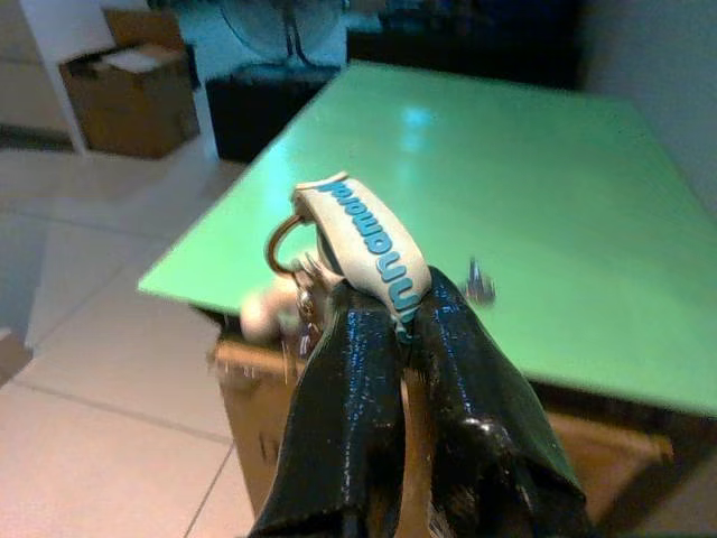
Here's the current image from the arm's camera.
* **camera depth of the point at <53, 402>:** 88.4 cm
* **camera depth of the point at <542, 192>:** 44.4 cm
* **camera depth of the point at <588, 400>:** 29.4 cm
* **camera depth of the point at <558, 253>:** 36.4 cm
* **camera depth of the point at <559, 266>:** 35.1 cm
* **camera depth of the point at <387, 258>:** 8.3 cm
